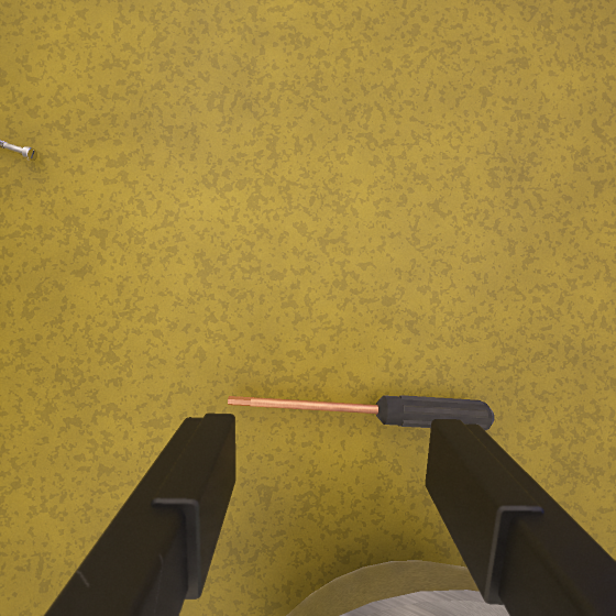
Q: how far is the bolt at 23,151 from the screwdriver at 392,409 in real life
(Unit: cm)
A: 19.7
Q: Q: distance between point 101,449 and point 272,241 (cm)?
A: 12.2
Q: What distance is the screwdriver at 392,409 from the camera at (cm)?
A: 13.8
Q: Estimate how far from the lens the bolt at 23,151 is. (Unit: cm)
A: 14.2
